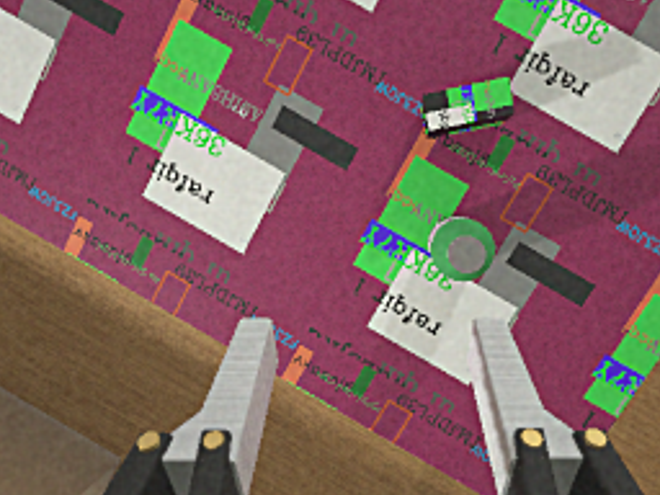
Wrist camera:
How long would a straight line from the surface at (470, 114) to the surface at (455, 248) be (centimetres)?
12.7
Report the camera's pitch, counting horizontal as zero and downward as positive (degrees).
78
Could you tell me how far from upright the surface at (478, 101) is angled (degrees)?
90
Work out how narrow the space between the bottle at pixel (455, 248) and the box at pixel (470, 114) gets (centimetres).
8.2
